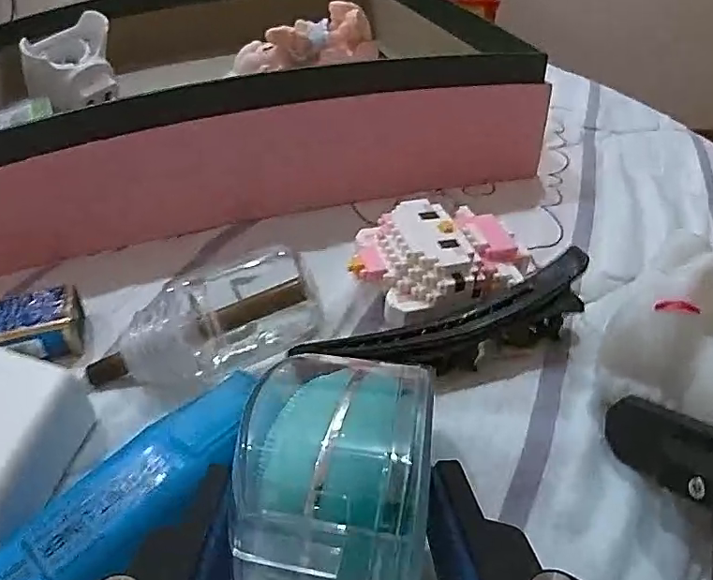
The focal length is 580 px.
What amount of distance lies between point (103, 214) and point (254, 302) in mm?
83

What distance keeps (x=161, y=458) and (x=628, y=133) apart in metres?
0.286

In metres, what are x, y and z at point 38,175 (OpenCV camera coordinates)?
(-0.111, -0.042, 0.179)

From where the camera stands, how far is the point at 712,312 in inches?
5.11

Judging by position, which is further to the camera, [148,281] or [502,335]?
[148,281]

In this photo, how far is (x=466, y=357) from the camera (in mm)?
159

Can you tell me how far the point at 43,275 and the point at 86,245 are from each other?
0.020m

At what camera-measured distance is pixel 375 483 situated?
90 millimetres

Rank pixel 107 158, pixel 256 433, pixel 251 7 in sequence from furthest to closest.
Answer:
pixel 251 7 > pixel 107 158 > pixel 256 433

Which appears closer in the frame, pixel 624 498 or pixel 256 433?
pixel 256 433

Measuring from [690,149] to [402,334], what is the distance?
236mm

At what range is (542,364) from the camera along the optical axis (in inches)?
6.42

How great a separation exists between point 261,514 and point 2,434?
7.7 centimetres

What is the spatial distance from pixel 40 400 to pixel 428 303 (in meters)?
0.108

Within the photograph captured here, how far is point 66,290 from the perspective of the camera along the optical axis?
0.557 ft

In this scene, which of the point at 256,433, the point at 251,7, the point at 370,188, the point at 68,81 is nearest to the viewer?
the point at 256,433

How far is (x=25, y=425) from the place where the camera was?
0.121 metres

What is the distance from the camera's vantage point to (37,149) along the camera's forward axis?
6.88 inches

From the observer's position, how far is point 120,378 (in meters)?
0.155

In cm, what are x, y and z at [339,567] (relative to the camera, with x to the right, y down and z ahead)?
(-0.2, 4.5, 8.6)

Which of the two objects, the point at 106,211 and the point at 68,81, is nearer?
the point at 106,211

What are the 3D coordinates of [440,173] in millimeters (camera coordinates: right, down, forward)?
(35, -48, 233)

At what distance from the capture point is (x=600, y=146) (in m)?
0.271
